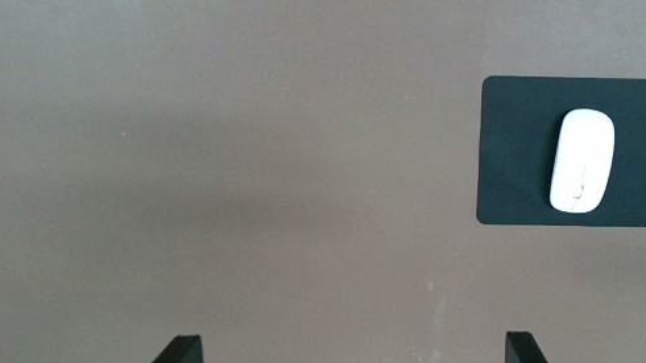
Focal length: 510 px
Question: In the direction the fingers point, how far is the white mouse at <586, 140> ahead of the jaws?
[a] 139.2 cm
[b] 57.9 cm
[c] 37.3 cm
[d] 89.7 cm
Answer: c

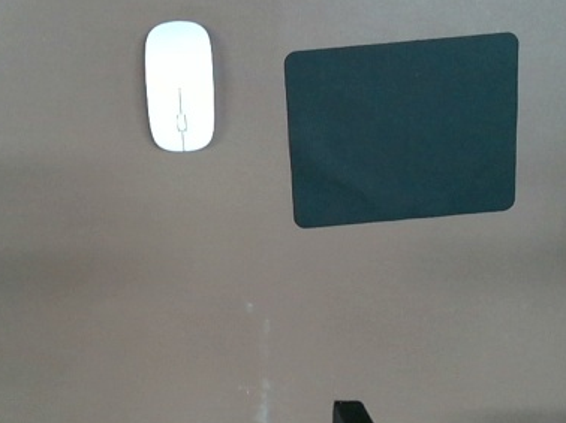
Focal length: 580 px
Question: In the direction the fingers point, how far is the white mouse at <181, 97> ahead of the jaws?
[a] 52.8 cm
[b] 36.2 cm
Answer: b

